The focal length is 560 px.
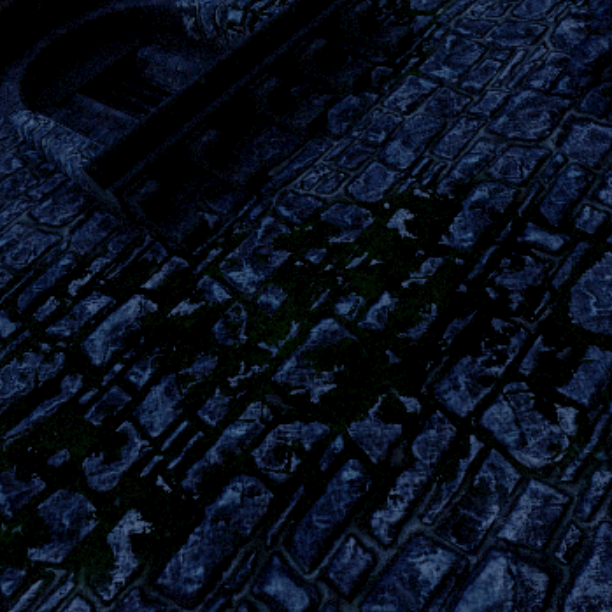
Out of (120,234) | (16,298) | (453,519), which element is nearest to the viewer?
(453,519)

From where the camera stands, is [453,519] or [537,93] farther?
[537,93]

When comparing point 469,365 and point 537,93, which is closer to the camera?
point 469,365

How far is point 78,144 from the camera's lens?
6275mm

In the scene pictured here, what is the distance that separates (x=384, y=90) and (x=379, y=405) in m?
3.91

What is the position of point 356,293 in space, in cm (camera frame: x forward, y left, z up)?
(490, -41, 11)

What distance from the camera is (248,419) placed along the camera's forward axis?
4.32 metres

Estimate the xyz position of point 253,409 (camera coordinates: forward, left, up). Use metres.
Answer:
(4.36, 0.43, -0.80)

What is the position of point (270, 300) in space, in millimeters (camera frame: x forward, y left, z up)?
(4944, 337, 53)

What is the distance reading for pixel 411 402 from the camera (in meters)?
4.29

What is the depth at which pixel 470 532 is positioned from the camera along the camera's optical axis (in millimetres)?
3752

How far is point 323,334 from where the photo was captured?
4.70 meters

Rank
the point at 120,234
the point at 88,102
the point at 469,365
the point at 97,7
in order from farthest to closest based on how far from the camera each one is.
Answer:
the point at 97,7
the point at 88,102
the point at 120,234
the point at 469,365

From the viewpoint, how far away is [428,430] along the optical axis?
13.6ft

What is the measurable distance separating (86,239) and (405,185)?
329cm

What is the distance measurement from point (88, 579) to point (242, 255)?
9.65ft

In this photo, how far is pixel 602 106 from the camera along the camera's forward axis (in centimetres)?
587

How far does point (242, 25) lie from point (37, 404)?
19.0ft

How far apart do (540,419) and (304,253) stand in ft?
7.70

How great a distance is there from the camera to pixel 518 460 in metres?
3.99

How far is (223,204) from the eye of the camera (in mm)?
5709

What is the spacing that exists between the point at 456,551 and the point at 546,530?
1.86 ft

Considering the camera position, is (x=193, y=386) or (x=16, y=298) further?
(x=16, y=298)
